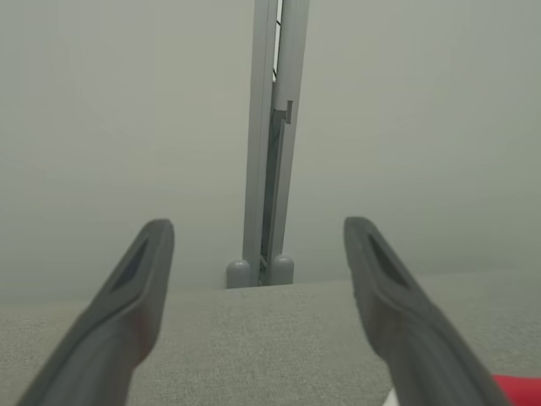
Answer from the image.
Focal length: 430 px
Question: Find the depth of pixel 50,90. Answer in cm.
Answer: 55.4 centimeters

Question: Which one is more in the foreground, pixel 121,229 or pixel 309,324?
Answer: pixel 309,324

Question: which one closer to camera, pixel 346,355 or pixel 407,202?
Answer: pixel 346,355

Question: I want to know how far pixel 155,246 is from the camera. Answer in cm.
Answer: 9.2 centimeters

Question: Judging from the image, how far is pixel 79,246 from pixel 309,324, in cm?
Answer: 43.1 centimeters

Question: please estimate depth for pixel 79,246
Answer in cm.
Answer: 64.8 centimeters

